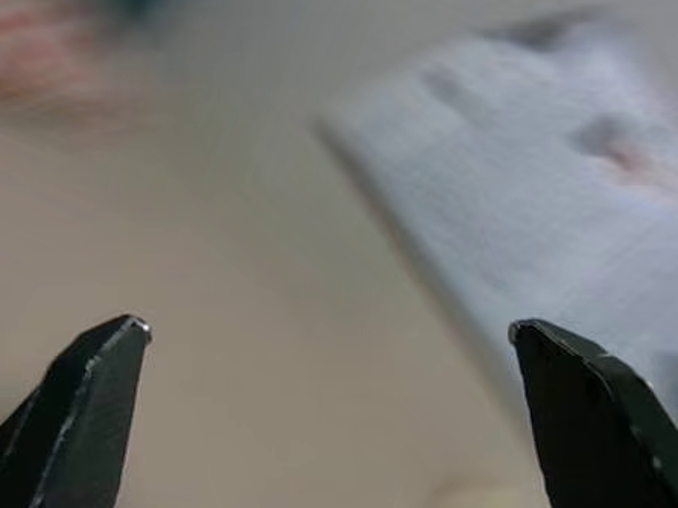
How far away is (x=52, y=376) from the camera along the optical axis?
0.265 feet

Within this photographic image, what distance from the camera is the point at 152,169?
82.6cm

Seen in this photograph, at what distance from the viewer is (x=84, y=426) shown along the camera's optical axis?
77 mm

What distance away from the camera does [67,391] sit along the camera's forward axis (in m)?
0.077

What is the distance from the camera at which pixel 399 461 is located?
2.583 ft

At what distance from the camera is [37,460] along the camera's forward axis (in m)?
0.068

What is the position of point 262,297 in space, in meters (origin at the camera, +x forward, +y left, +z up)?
(0.807, 0.101, -0.056)

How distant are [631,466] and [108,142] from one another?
32.85 inches

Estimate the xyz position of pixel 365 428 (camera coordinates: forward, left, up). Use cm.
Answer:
(79.2, -3.3, -22.1)

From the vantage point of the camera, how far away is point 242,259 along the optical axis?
2.679 ft

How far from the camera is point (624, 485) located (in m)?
0.079

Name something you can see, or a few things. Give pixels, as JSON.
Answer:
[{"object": "magazine", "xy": [561, 213]}]
